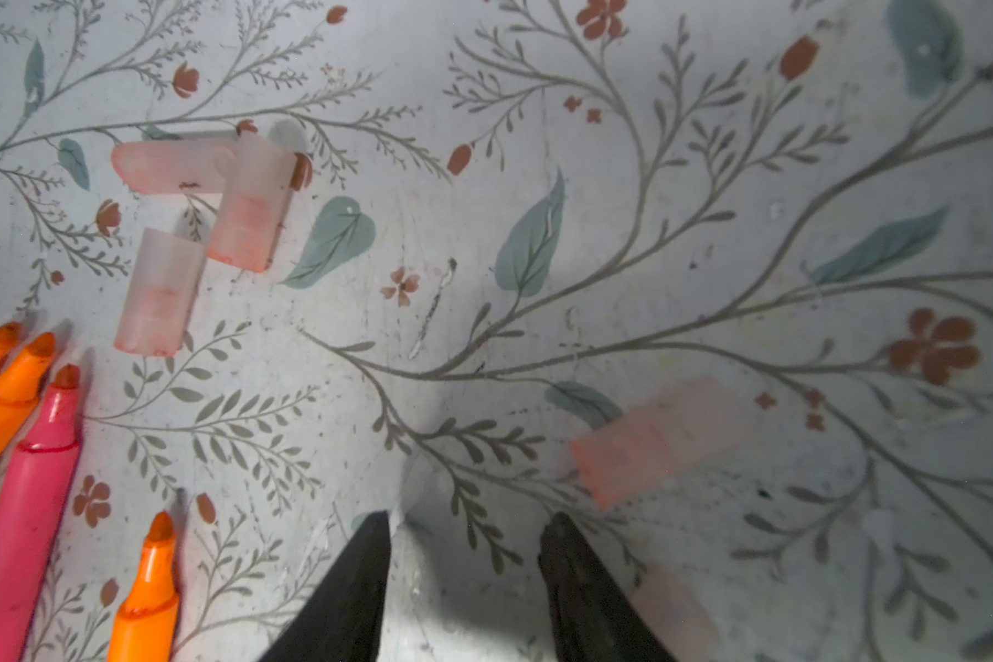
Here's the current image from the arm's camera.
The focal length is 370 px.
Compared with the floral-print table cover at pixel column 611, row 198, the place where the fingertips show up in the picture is lower.
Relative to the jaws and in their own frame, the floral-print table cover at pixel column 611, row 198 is 4 cm right, 7 cm up and 4 cm forward.
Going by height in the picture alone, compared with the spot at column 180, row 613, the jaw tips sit higher.
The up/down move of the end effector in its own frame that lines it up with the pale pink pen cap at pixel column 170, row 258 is 5 cm up.
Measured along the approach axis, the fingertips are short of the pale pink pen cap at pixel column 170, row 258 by 5 cm.
